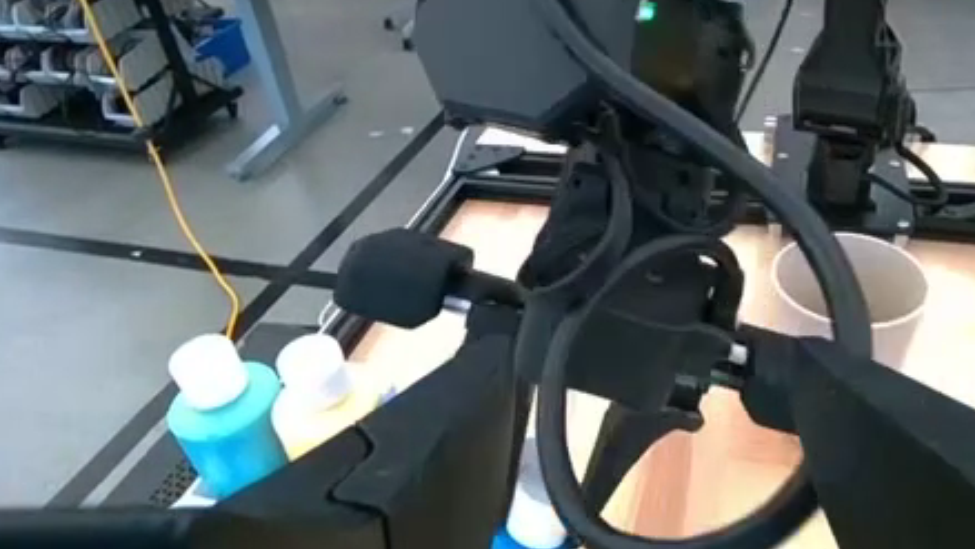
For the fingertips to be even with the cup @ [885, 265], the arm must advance 0.30 m.
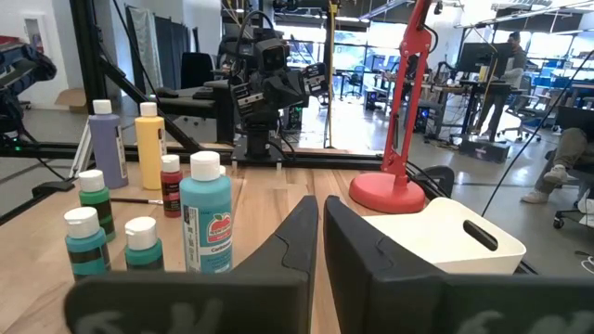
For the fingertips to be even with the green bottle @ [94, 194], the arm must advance 0.26 m.
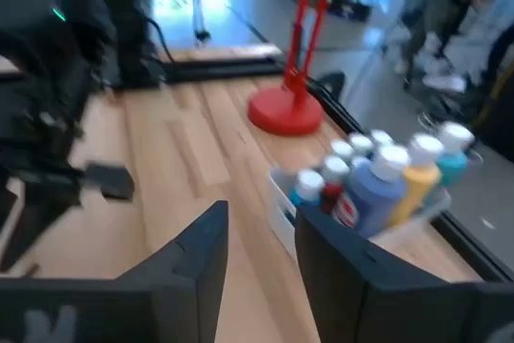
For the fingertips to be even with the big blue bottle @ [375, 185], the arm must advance 0.17 m.
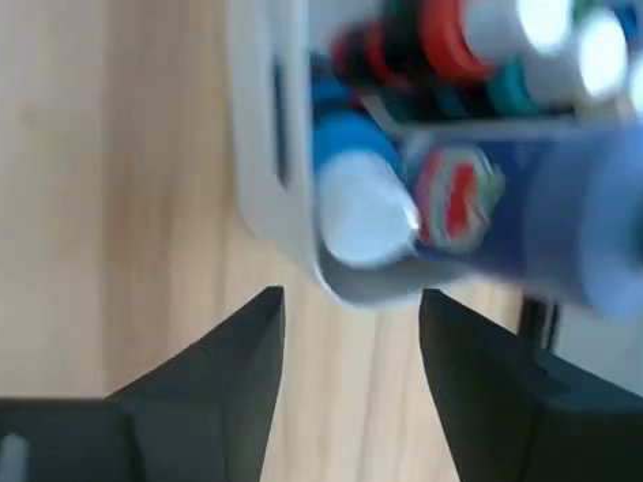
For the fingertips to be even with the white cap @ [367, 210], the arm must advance 0.02 m.
